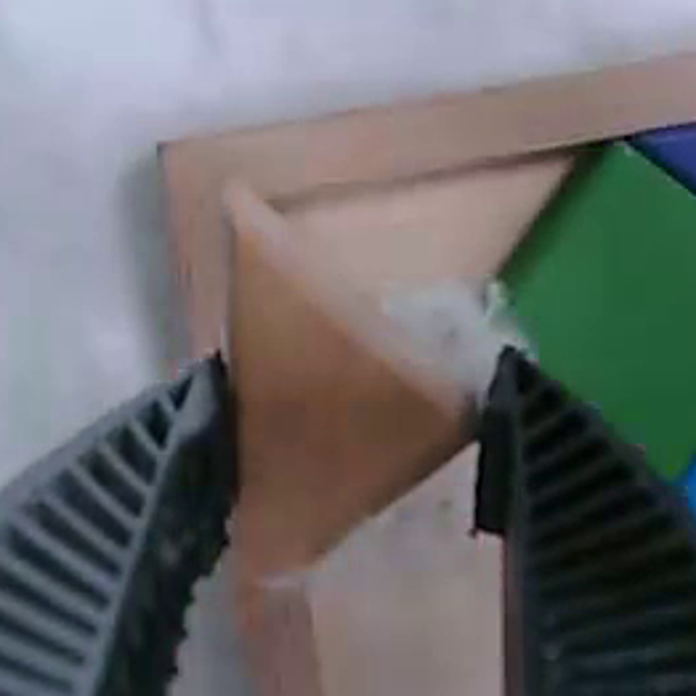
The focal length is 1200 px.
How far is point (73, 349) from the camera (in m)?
0.161
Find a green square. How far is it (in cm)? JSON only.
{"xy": [652, 306], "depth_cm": 15.9}
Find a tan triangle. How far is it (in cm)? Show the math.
Pixel: (344, 421)
Opposite edges: (235, 381), (442, 375)
Size in pixels = √((442 - 235)² + (381 - 375)²) = 207 px
Actual size ≈ 2.1 cm
Distance from the camera = focal length · actual size / size in pixels = 1200 · 2.1 / 207 = 12.2 cm
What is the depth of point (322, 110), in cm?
16.1
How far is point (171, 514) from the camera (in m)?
0.105
